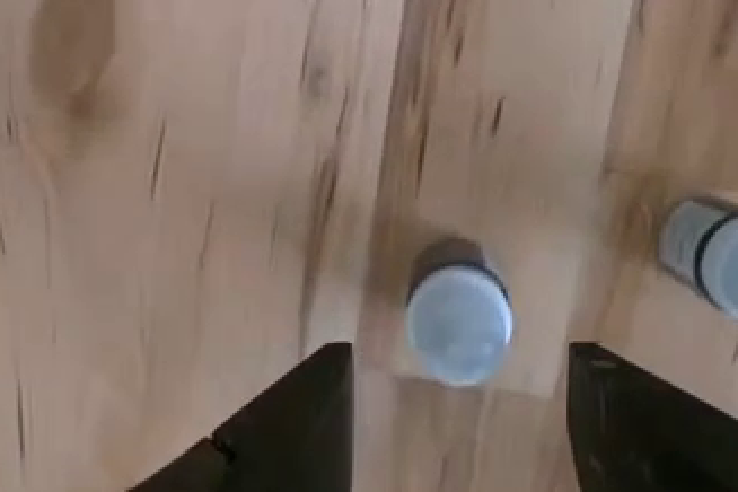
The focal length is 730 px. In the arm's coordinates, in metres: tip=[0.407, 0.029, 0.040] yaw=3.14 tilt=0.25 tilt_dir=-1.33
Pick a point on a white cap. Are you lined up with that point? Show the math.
White cap: pixel (459, 308)
Where the gripper would land: (461, 361)
Offset right in the picture: about 0.000 m
Offset up in the picture: about 0.008 m
Picture right, in the arm's axes = (cos(yaw), sin(yaw)) = (cos(3.14), sin(3.14)) = (-1.000, 0.002)
Picture up, in the arm's axes = (-sin(yaw), cos(yaw)) = (-0.002, -1.000)
Move = offset right * picture right + offset up * picture up = 0.000 * (-1.000, 0.002) + 0.008 * (-0.002, -1.000) = (0.000, -0.008) m
Target = tip + move = (0.407, 0.029) + (0.000, -0.008) = (0.407, 0.021) m
Distance to move = sqrt(0.000^2 + (-0.008)^2) = 0.008 m
Lined up (within 0.02 m)? 0.008 < 0.02, so yes
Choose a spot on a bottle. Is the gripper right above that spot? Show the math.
Bottle: pixel (734, 251)
Where the gripper would land: (461, 361)
Offset right in the picture: about 0.045 m
Offset up in the picture: about 0.017 m
Picture right, in the arm's axes = (cos(yaw), sin(yaw)) = (cos(3.14), sin(3.14)) = (-1.000, 0.002)
Picture up, in the arm's axes = (-sin(yaw), cos(yaw)) = (-0.002, -1.000)
Move = offset right * picture right + offset up * picture up = 0.045 * (-1.000, 0.002) + 0.017 * (-0.002, -1.000) = (-0.045, -0.017) m
Target = tip + move = (0.407, 0.029) + (-0.045, -0.017) = (0.362, 0.012) m
Distance to move = sqrt((-0.045)^2 + (-0.017)^2) = 0.048 m
Lined up (within 0.02 m)? 0.048 >= 0.02, so no
